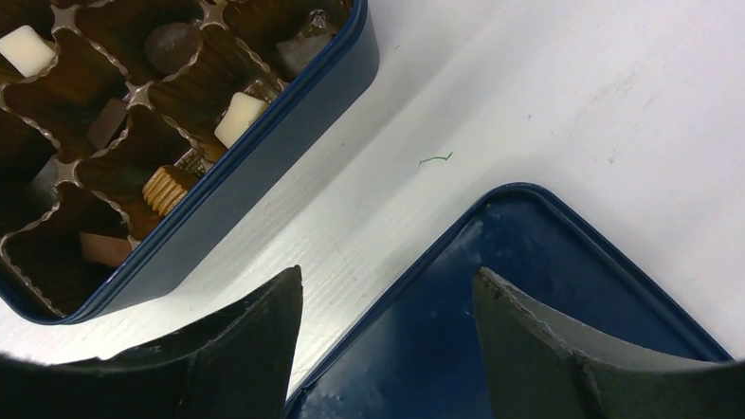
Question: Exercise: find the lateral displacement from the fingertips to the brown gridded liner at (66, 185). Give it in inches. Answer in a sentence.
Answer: In the left-right direction, the brown gridded liner at (66, 185) is displaced from the claw by 5 in to the left.

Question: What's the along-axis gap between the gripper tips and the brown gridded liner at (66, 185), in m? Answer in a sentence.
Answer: The forward distance from the fingertips along the approach axis to the brown gridded liner at (66, 185) is 0.04 m.

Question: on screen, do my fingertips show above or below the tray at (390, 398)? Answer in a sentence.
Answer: In the image, the fingertips are above the tray at (390, 398).

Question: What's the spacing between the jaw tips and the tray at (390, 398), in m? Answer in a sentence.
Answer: The straight-line distance between the gripper tips and the tray at (390, 398) is 0.09 m.

